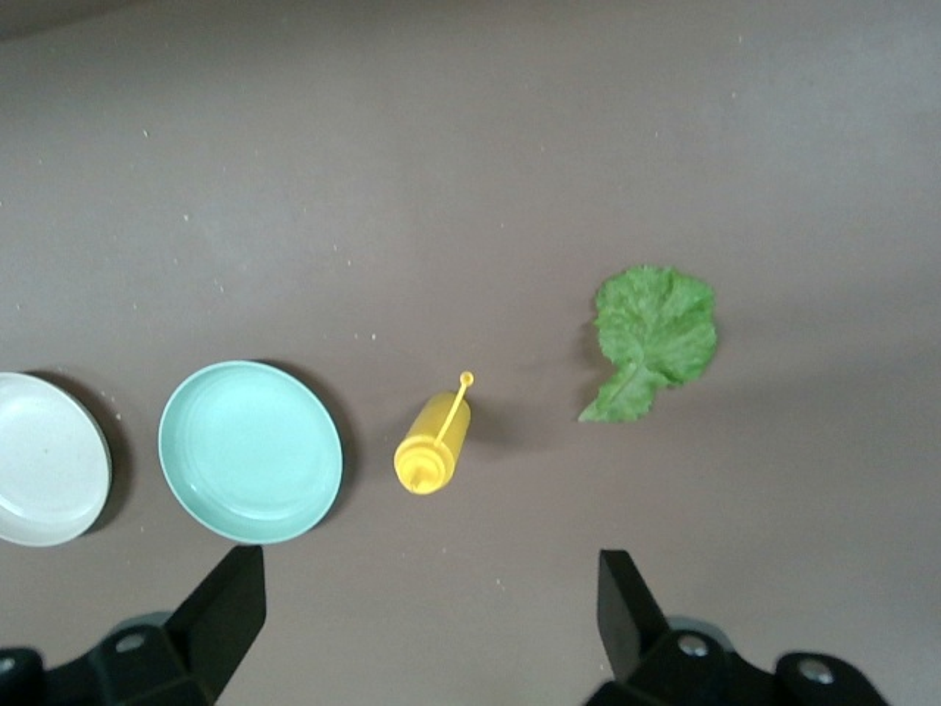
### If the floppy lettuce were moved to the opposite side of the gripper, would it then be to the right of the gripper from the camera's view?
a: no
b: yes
a

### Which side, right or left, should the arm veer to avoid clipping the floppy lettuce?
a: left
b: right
a

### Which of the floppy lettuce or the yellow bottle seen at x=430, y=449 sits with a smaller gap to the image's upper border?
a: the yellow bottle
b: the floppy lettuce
b

